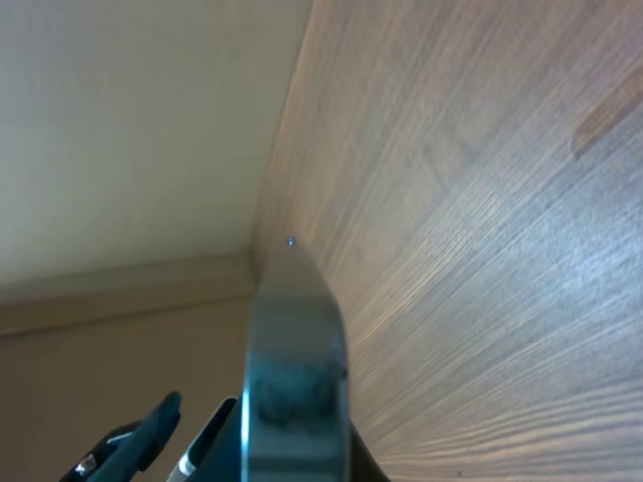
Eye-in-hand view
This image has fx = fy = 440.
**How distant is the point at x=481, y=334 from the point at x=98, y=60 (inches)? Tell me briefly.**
Roughly 20.4 in.

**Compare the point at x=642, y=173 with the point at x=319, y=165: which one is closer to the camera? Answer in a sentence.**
The closer one is the point at x=642, y=173.

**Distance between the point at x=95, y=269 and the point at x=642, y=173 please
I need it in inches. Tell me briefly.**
Just about 35.4 in.

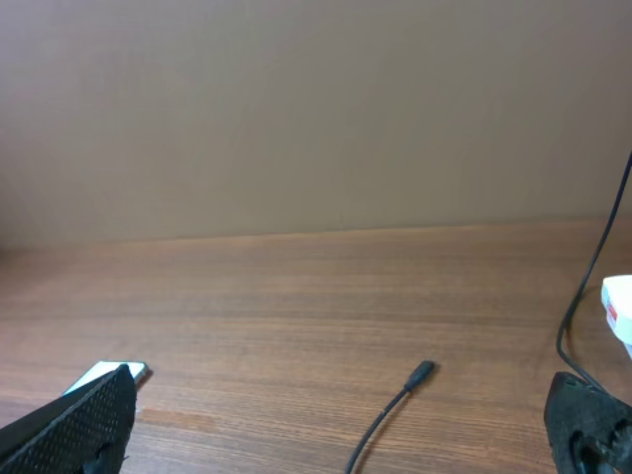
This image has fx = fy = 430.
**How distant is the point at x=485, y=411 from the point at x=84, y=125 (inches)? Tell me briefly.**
Roughly 29.7 in.

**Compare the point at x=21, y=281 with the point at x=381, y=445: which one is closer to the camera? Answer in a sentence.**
The closer one is the point at x=381, y=445.

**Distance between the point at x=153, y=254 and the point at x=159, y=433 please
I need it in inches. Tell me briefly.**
Just about 17.2 in.

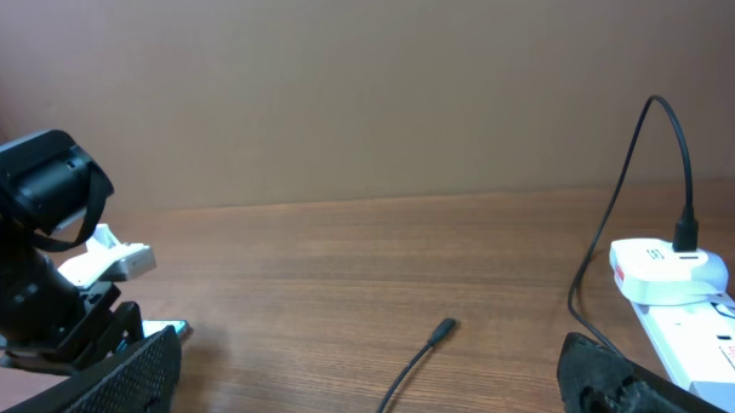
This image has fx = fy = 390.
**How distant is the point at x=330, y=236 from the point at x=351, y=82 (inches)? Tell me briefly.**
Roughly 9.2 in.

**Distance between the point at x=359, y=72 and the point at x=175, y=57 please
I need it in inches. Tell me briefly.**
Just about 12.7 in.

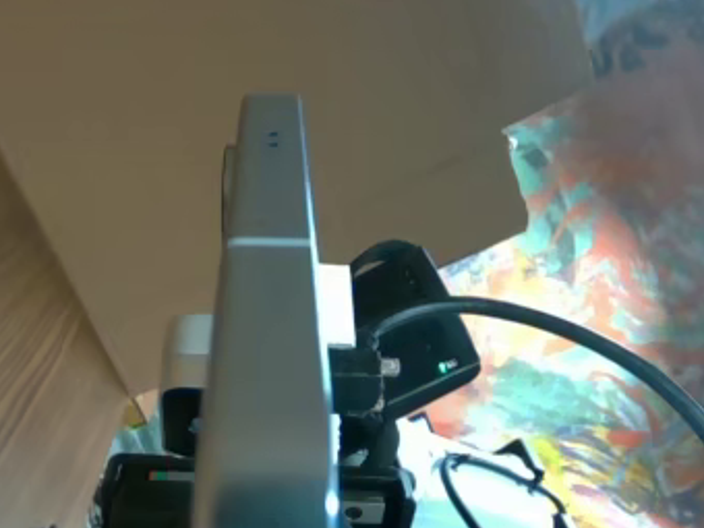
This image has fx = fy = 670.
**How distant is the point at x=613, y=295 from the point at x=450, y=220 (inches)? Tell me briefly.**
Roughly 74.1 in.

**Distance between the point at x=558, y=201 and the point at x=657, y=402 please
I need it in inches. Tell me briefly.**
Just about 38.8 in.

